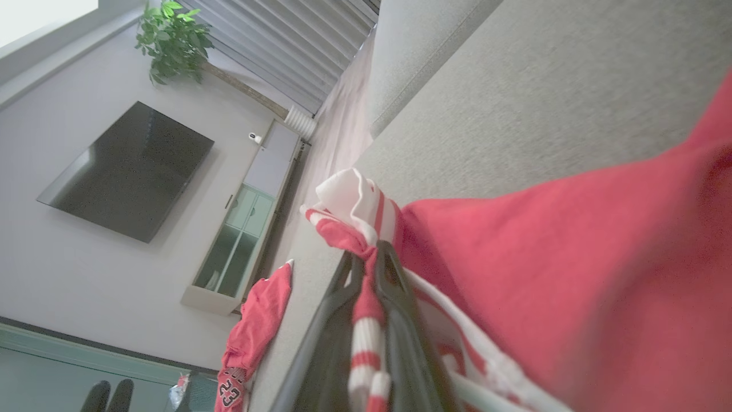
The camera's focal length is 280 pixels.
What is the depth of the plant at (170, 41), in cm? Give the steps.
Actual size ≈ 73.9 cm
Edges: (135, 44), (209, 39)
Size in pixels = sqrt((209 - 135)^2 + (44 - 39)^2) = 74 px
Distance from the camera = focal length * actual size / size in pixels = 280 * 73.9 / 74 = 279.6 cm
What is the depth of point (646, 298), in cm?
8.6
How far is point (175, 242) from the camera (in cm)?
227.1
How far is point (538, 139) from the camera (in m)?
0.16
